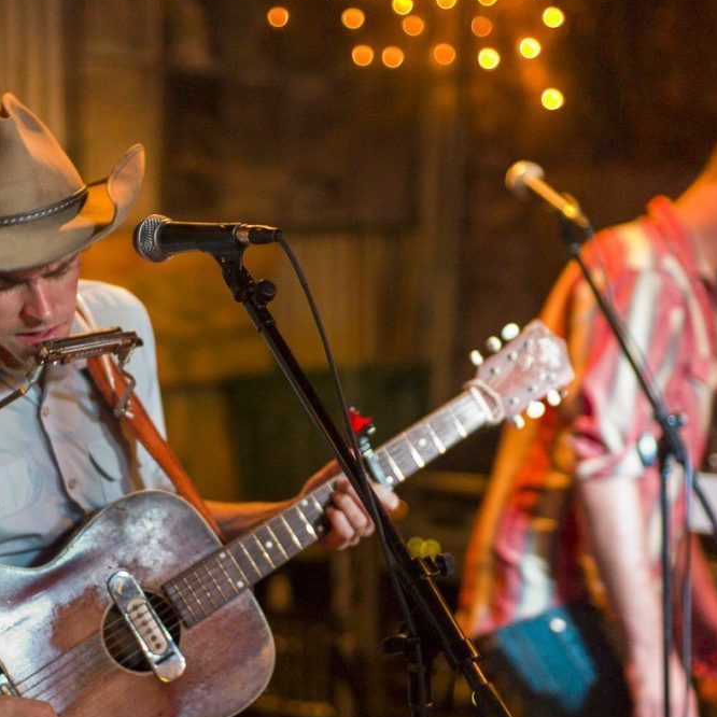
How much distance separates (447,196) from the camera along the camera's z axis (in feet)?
19.6

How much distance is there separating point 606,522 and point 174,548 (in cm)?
116

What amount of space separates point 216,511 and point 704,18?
3.59 meters

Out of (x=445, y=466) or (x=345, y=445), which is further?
(x=445, y=466)

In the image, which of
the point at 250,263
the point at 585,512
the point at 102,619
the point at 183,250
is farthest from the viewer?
the point at 250,263

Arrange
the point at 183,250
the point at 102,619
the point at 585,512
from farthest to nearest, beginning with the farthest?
the point at 585,512 → the point at 102,619 → the point at 183,250

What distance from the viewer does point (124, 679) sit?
2.49m

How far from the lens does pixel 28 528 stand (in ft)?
8.38

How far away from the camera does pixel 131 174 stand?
8.57 feet

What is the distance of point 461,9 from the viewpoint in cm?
579

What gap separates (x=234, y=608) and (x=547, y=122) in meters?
3.75

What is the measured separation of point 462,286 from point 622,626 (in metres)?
3.04

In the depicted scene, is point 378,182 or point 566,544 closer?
point 566,544

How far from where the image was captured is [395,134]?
577 cm

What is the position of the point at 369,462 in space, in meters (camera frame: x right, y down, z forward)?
(0.02, 0.22, 2.64)

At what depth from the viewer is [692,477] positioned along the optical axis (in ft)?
9.99

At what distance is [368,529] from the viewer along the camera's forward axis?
2600mm

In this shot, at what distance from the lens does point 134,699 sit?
2.50 metres

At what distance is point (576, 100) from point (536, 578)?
303 centimetres

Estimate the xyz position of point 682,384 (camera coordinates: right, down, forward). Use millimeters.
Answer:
(860, 71, 3344)

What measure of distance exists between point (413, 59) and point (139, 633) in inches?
152

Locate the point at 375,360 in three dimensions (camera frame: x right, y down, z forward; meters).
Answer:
(0.08, 0.01, 5.78)
